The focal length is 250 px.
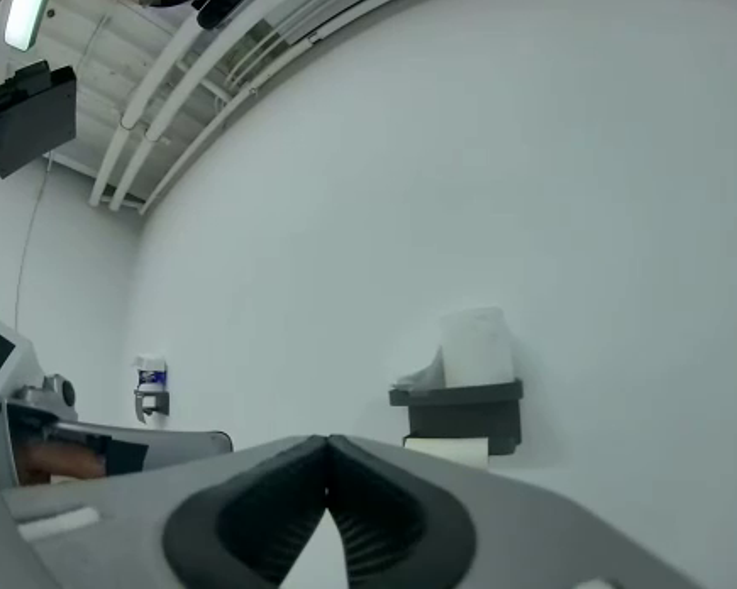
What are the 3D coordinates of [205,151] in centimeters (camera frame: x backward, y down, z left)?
(-137.5, -97.7, 104.3)

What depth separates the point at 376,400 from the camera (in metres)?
0.440

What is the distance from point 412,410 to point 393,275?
24.9cm

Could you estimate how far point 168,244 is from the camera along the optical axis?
4.034ft

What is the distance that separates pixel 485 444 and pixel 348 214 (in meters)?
0.527

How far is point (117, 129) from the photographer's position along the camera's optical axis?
3.276 feet

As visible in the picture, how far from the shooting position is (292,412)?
51.2 cm

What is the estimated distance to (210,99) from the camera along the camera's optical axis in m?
1.388

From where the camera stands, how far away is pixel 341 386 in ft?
1.573

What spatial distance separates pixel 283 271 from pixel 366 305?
0.273m

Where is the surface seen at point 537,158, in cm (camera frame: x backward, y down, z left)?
(-42.3, -25.7, -32.6)

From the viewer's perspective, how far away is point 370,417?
437 millimetres

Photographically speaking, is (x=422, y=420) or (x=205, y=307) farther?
(x=205, y=307)

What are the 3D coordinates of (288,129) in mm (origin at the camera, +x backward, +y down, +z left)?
(-877, -652, 292)

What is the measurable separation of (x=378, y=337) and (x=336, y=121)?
0.707 m

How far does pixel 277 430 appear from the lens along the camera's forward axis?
0.515 m

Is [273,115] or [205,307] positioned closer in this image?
[205,307]

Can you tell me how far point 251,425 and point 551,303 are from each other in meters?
0.683

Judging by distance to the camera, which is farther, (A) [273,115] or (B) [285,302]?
(A) [273,115]

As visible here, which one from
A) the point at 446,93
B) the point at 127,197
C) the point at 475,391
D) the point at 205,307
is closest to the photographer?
the point at 475,391

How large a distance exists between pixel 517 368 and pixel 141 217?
294.5 cm

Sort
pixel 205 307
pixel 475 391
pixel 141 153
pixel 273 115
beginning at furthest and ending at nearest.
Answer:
pixel 141 153
pixel 273 115
pixel 205 307
pixel 475 391

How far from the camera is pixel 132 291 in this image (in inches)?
56.91
